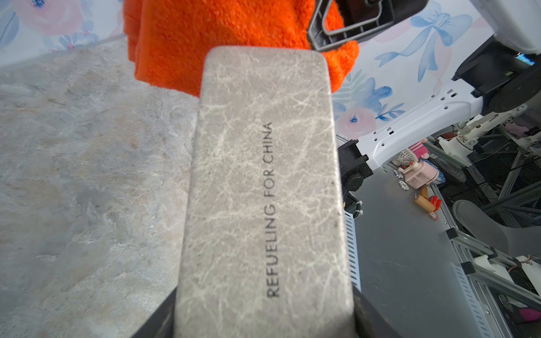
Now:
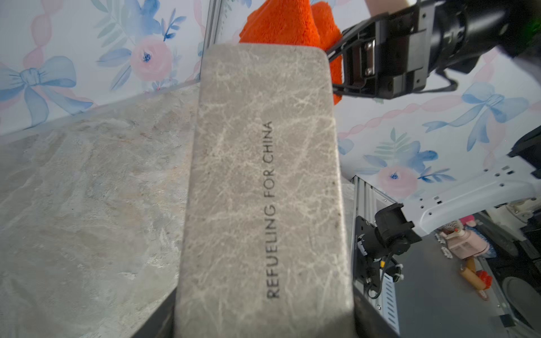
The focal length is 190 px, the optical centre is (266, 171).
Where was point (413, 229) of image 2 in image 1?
[367, 162]
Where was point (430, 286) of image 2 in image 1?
[388, 216]
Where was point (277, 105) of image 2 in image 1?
moved
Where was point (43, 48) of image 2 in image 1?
out of view
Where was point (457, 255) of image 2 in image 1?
[412, 186]
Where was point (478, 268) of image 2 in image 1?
[430, 194]
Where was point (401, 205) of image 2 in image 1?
[356, 141]
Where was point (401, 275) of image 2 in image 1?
[360, 211]
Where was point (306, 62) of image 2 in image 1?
moved
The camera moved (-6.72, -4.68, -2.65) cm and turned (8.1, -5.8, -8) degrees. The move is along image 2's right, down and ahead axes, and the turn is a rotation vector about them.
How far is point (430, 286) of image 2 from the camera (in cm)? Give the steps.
In image 1: (388, 216)
Lens distortion: small, but non-square pixels can throw off triangulation
Estimated depth ≈ 53.2 cm
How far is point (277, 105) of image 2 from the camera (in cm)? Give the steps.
In image 1: it moved, so can't triangulate
Estimated depth ≈ 9.1 cm
